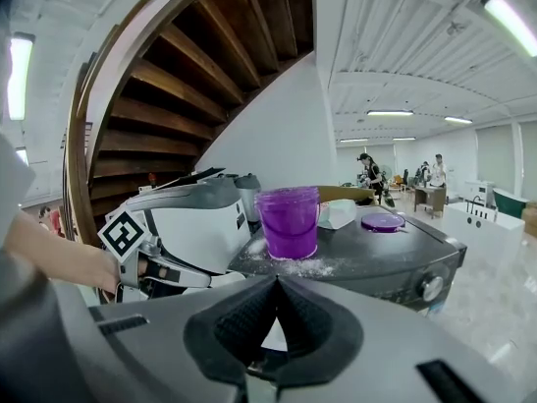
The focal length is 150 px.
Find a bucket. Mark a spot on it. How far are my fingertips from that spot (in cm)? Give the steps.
Where the fingertips would meet: at (268, 272), depth ≈ 10.7 cm
Bucket: at (289, 221), depth ≈ 32.8 cm
Ahead = object depth − fingertip depth = 32.8 − 10.7 = 22.1 cm
Right of the fingertips ≈ 3.2 cm
Down from the fingertips ≈ -1.1 cm
Straight-line distance = √(ahead² + right² + down²) = √(22.1² + 3.2² + (-1.1)²) = 22.4 cm
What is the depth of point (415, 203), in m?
3.353
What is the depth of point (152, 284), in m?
0.174
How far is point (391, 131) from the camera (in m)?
4.051
